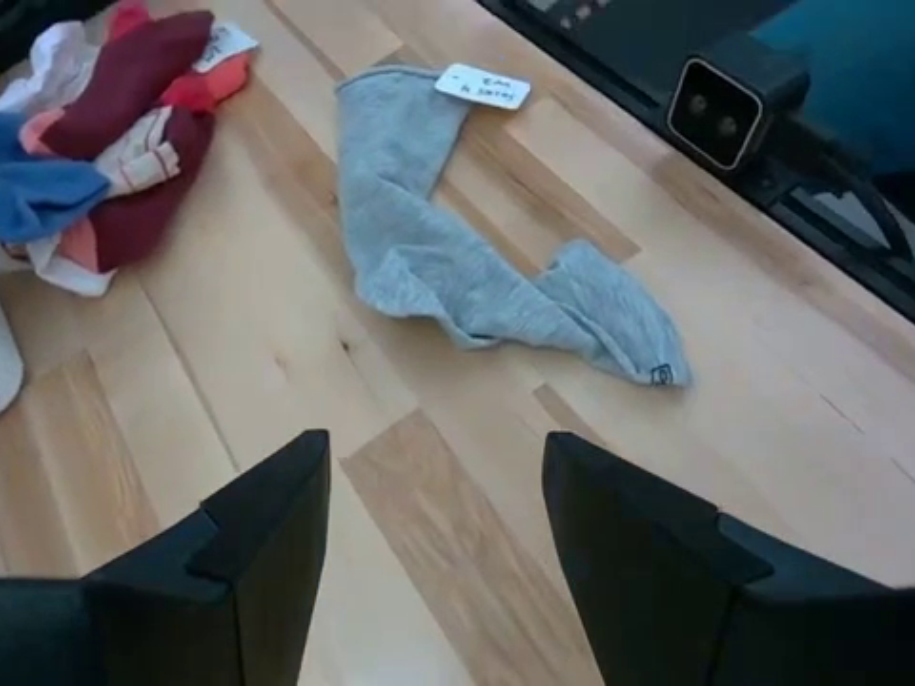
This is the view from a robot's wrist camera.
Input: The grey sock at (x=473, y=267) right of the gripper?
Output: yes
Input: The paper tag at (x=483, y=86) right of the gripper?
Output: yes
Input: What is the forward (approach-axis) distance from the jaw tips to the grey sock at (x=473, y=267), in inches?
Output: 7.7 inches
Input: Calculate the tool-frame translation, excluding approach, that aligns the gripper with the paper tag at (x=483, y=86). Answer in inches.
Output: right 1.8 inches; up 3.0 inches
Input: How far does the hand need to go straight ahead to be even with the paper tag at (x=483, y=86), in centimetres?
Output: 28.7 centimetres
